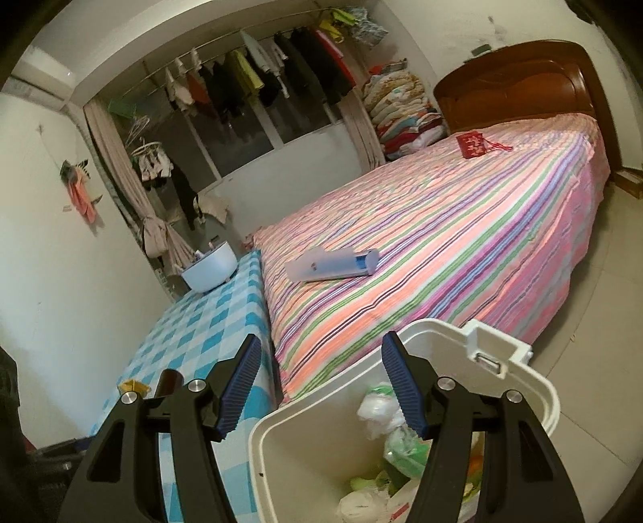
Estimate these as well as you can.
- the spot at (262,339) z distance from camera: 410 millimeters
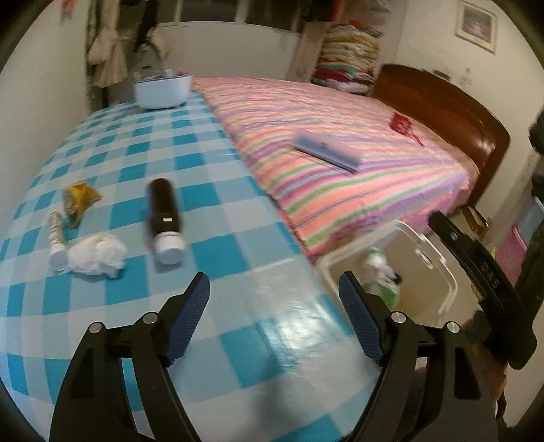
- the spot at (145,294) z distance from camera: 176 millimeters
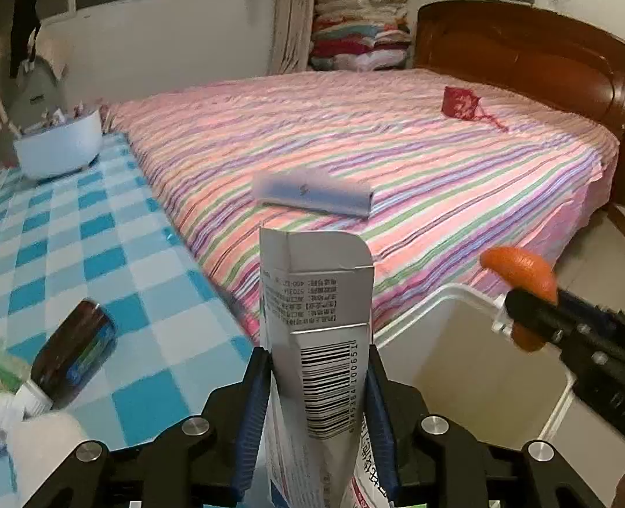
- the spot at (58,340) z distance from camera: 229 millimeters
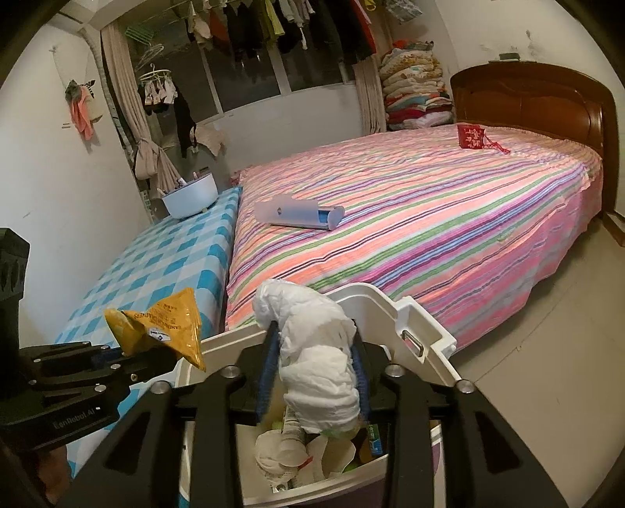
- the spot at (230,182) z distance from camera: 2258 millimeters
